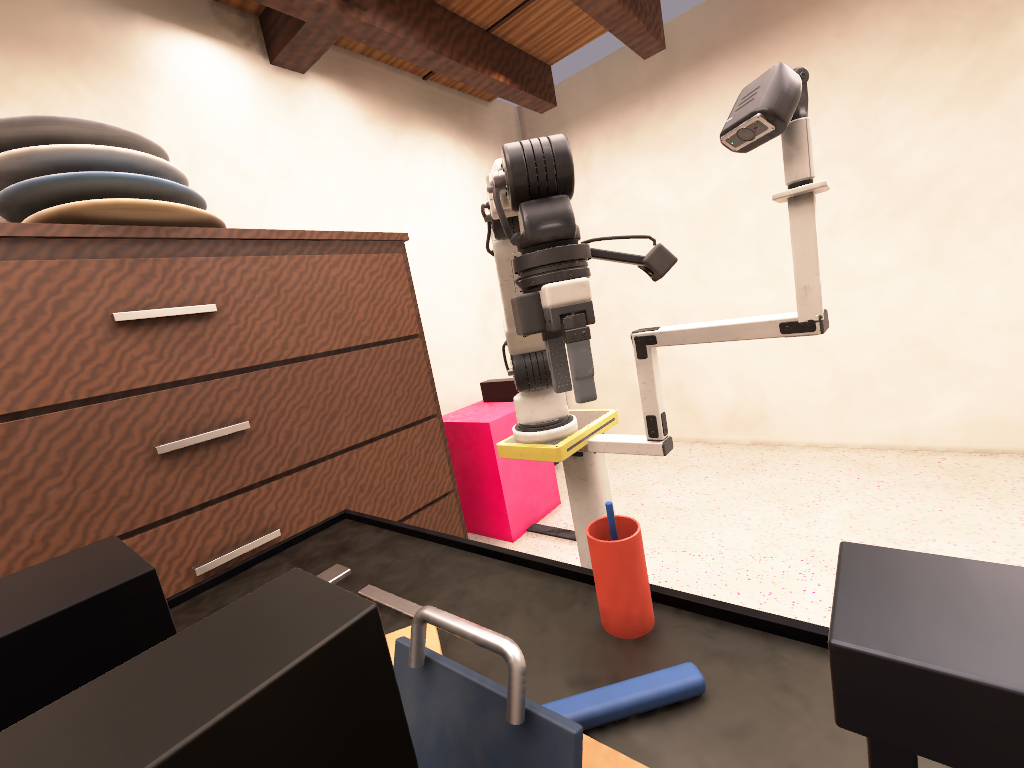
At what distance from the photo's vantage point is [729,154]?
9.841 ft

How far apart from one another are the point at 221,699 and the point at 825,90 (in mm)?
3636

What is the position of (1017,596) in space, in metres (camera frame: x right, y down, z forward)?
(0.202, 0.085, 0.179)

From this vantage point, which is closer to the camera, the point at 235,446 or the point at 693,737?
the point at 693,737

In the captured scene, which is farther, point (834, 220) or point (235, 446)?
point (834, 220)

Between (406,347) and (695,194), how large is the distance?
2407 mm

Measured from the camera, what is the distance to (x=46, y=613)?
1.051 feet

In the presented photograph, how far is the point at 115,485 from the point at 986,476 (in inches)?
147.58

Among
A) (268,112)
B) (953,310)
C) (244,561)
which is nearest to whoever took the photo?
(244,561)

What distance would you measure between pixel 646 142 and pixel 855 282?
1.695m

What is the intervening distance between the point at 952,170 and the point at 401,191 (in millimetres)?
3097

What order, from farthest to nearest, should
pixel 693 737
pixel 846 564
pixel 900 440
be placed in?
pixel 900 440 → pixel 693 737 → pixel 846 564

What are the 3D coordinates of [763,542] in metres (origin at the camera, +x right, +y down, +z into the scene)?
(1.195, 0.753, 2.136)

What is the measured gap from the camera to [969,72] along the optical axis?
2.281 metres

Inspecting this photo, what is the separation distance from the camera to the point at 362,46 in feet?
8.604

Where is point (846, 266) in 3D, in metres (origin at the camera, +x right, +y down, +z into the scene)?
(2.056, -0.722, 2.762)

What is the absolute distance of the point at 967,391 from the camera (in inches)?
100.88

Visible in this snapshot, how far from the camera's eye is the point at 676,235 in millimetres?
3324

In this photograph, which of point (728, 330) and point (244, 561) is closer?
point (728, 330)

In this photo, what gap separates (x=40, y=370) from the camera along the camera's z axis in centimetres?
116.9

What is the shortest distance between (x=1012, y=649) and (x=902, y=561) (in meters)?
0.055

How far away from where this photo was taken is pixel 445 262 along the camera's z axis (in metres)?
3.146

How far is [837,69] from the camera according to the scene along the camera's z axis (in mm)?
2579
